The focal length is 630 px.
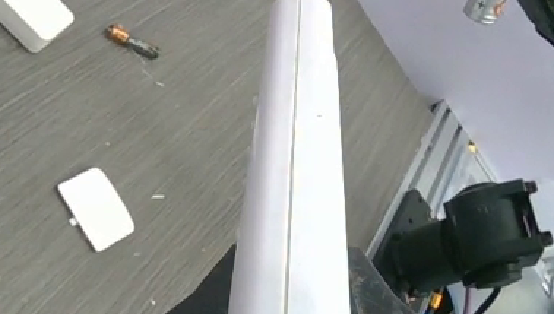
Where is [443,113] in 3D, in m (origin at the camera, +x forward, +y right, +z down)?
(0.853, 0.228, -0.059)

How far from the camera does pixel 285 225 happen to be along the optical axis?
93 mm

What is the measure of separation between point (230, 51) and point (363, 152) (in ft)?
0.62

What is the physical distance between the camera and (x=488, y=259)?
0.53 m

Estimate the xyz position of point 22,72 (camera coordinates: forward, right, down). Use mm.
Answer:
(415, -164, -54)

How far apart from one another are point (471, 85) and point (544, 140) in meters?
0.12

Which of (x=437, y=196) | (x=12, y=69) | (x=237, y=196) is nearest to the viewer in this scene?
(x=12, y=69)

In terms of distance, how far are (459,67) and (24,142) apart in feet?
1.95

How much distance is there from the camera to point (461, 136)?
0.86m

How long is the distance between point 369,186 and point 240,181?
0.607ft

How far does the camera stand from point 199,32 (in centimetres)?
55.6

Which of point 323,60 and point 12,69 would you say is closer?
point 323,60

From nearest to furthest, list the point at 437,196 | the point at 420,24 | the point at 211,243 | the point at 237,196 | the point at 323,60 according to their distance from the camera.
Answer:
1. the point at 323,60
2. the point at 211,243
3. the point at 237,196
4. the point at 437,196
5. the point at 420,24

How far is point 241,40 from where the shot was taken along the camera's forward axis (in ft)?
1.96

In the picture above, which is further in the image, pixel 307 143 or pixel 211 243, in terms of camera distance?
pixel 211 243

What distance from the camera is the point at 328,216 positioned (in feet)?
0.32

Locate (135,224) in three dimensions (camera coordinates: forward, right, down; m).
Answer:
(0.430, -0.095, 0.046)

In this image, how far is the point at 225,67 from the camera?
0.56 metres

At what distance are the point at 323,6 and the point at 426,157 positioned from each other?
2.088ft

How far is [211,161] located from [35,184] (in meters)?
0.15

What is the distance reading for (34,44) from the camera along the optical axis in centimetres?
41.6

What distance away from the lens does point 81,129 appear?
16.93 inches
